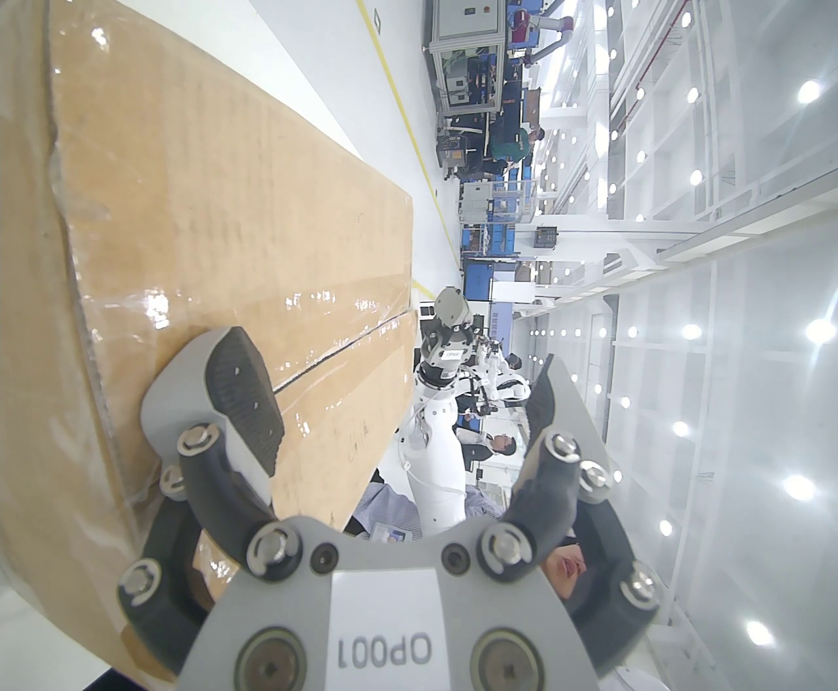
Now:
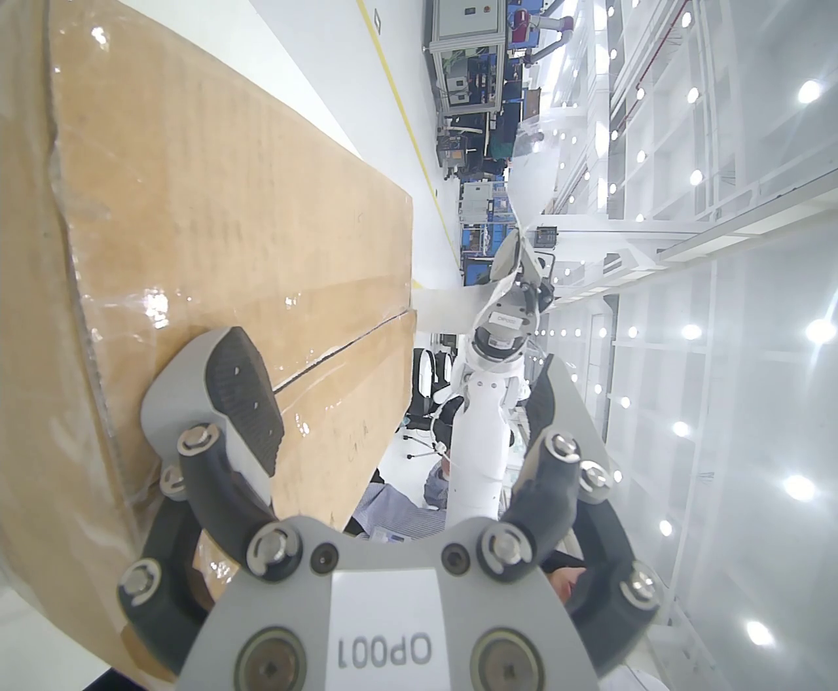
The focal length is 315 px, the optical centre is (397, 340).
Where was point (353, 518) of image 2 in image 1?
[354, 517]
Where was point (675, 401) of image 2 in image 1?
[675, 401]
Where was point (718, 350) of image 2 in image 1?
[718, 350]
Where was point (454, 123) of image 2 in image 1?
[454, 123]
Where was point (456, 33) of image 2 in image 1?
[456, 33]
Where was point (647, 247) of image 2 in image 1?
[647, 247]
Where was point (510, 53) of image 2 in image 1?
[510, 54]
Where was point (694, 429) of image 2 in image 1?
[694, 429]
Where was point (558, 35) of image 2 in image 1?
[557, 35]
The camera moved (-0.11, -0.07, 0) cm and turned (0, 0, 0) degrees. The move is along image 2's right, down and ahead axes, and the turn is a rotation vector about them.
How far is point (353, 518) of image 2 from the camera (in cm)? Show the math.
In image 1: (354, 517)
Lens distortion: small
With the camera's turn undone = (354, 517) rotated by (0, 0, 0) degrees = (354, 517)
Disparity in x = 354 − 353 = 1 px, too small to triangulate
Depth by eye ≈ 86.4 cm
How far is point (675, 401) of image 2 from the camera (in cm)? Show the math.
In image 1: (675, 401)
Lens distortion: too large to triangulate
Depth by eye ≈ 428.1 cm
